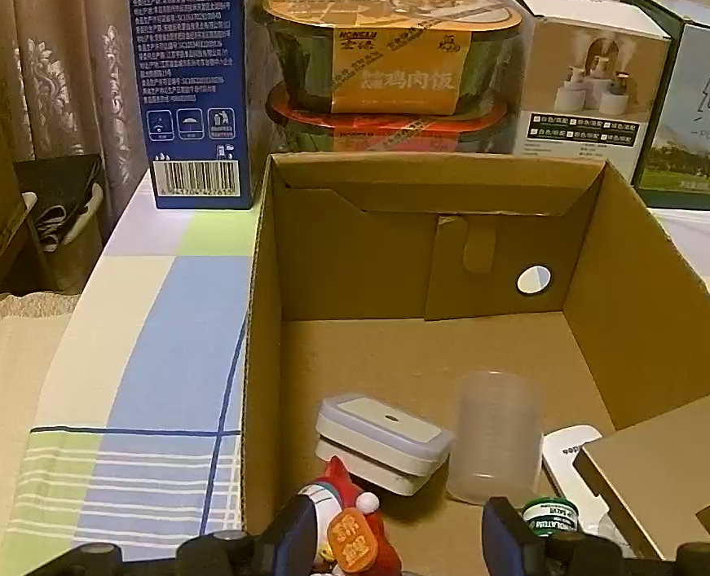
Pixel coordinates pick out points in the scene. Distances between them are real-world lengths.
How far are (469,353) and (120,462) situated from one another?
0.23 metres

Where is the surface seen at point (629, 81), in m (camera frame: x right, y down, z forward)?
(0.238, -0.190, 0.483)

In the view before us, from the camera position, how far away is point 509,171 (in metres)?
0.35

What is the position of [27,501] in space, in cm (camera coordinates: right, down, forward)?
(-19.6, 11.8, 30.6)

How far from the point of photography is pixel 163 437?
1.136 ft

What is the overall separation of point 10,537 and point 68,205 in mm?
1241

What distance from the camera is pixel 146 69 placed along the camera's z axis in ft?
1.47

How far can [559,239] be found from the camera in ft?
1.28

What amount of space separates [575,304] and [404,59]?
22.1 cm

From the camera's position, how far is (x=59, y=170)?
1.46 meters

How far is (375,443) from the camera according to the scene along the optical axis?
0.28m

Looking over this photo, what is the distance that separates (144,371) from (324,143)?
0.747 feet

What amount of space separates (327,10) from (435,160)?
0.575ft

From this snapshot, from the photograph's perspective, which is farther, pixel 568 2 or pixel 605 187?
pixel 568 2

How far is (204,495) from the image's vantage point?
31.7cm

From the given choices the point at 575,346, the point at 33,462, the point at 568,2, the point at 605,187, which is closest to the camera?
the point at 33,462

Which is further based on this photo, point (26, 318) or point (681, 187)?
point (26, 318)

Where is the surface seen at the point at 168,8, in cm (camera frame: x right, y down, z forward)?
(-14.3, -21.4, 41.4)

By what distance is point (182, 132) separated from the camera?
1.585 feet

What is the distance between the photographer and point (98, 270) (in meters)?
0.47

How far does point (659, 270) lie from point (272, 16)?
0.32 m

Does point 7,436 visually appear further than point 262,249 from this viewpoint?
Yes

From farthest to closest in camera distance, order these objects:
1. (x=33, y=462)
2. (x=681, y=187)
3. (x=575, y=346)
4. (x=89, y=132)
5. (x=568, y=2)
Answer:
(x=89, y=132)
(x=681, y=187)
(x=568, y=2)
(x=575, y=346)
(x=33, y=462)
